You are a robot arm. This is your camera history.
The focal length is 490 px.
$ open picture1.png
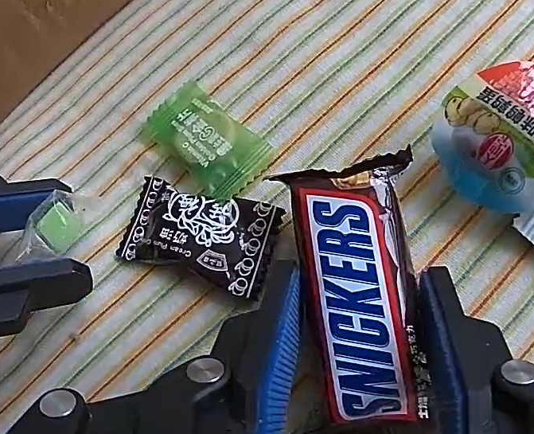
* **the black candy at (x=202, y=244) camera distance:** 0.140 m
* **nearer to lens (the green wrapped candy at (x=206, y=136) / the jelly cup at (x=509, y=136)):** The jelly cup
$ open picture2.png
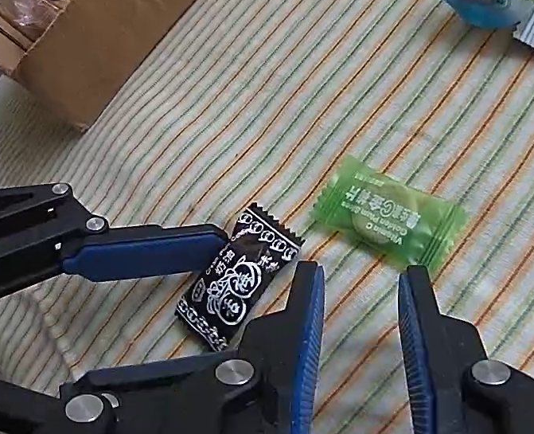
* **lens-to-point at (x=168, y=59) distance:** 0.248 m
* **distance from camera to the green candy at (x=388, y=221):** 0.149 m
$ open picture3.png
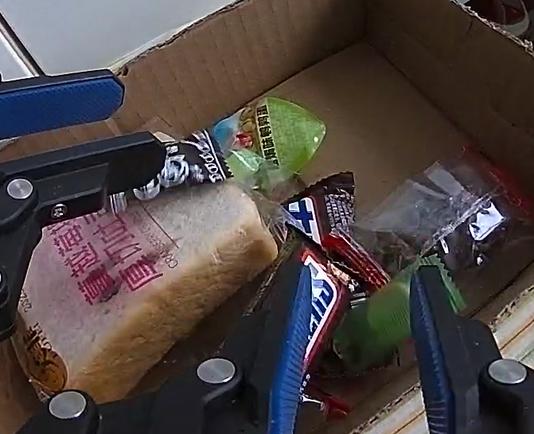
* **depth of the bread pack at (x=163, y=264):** 0.169 m
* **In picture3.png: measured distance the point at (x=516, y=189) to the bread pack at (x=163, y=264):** 0.146 m
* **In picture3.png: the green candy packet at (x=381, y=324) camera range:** 0.166 m
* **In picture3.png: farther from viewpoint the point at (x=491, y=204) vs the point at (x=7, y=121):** The point at (x=491, y=204)
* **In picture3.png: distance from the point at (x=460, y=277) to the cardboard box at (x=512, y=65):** 0.086 m
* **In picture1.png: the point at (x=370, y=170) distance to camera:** 0.118 m
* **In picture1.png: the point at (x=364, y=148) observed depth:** 0.143 m
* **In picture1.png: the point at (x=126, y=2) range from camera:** 0.194 m
